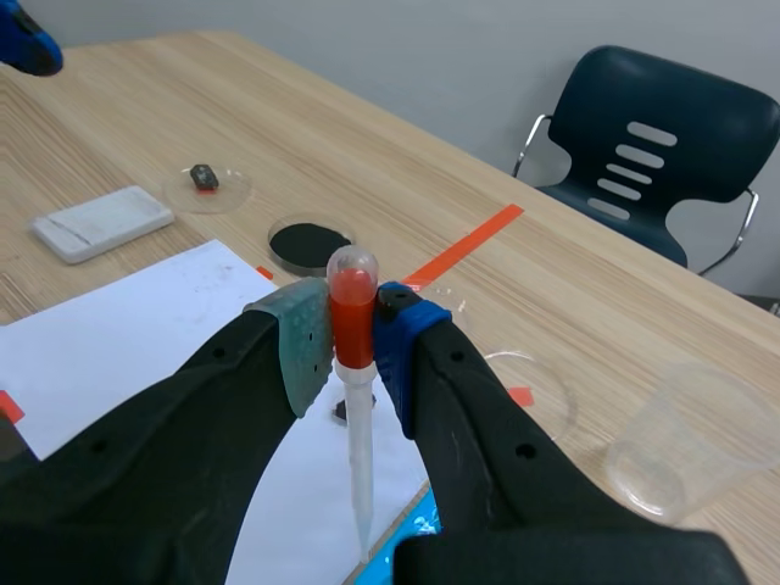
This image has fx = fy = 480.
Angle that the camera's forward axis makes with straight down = 47°
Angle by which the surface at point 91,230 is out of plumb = 87°
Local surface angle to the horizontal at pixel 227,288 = 1°
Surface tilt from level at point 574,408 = 0°
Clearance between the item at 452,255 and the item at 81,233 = 23.2cm
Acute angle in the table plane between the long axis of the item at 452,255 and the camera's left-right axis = 50°
